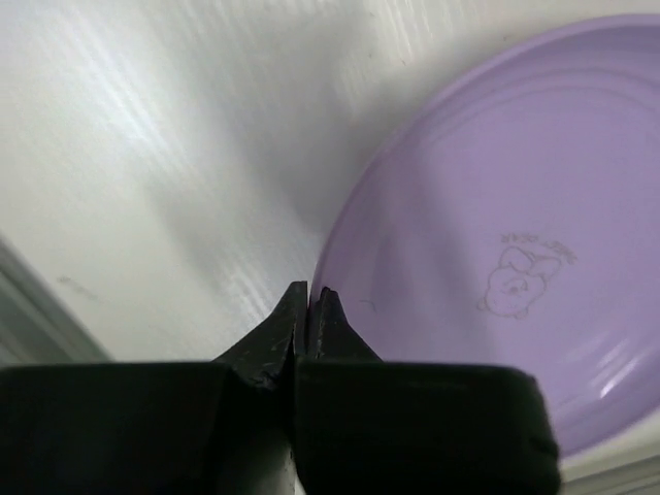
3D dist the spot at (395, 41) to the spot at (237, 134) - 6 centimeters
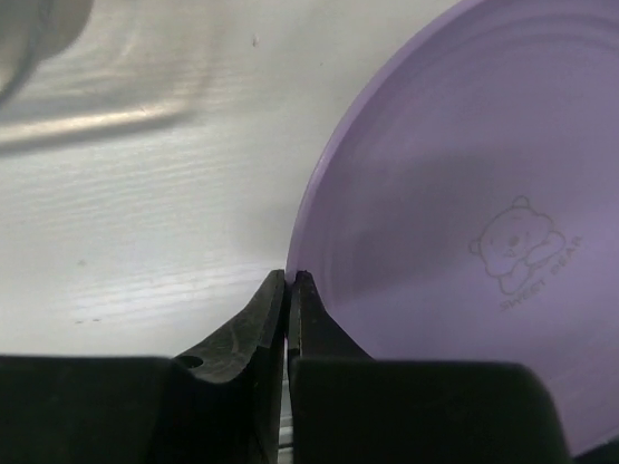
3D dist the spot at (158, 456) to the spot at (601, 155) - 18 centimeters
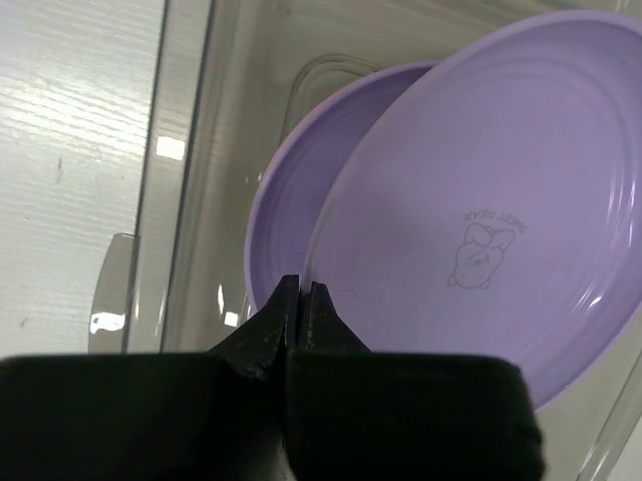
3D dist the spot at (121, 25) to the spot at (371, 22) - 14 centimeters
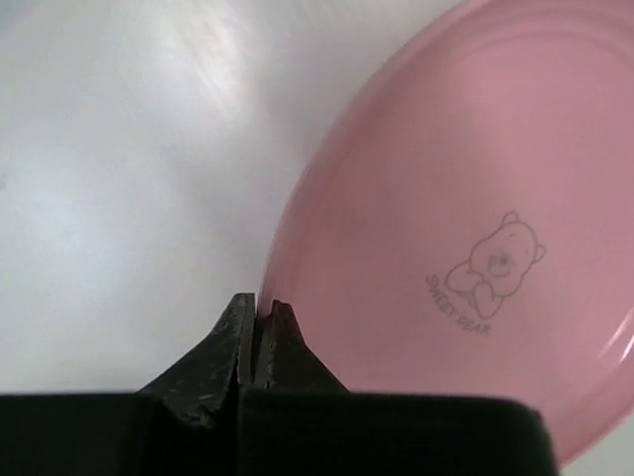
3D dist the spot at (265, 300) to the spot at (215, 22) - 13 centimeters
